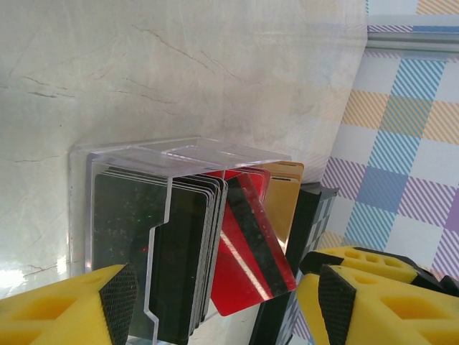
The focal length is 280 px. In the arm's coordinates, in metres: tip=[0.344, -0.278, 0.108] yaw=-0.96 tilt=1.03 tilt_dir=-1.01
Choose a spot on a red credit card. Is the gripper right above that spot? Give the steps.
Red credit card: pixel (252, 269)
Spot straight below the gripper: (68, 203)
Offset right in the image ~ 0.056 m
Offset up in the image ~ -0.055 m
Image right, in the arm's axes = (cos(yaw), sin(yaw)) = (cos(-0.96), sin(-0.96)) = (0.574, -0.819)
Image up, in the arm's axes = (-sin(yaw), cos(yaw)) = (0.819, 0.574)
Move = offset right * image right + offset up * image up = 0.056 * (0.574, -0.819) + (-0.055) * (0.819, 0.574) = (-0.013, -0.077) m
Target = tip + move = (0.344, -0.278) + (-0.013, -0.077) = (0.331, -0.355) m
Length of the move = sqrt((-0.013)**2 + (-0.077)**2) = 0.078 m
Lined up (within 0.02 m)? 0.078 >= 0.02, so no
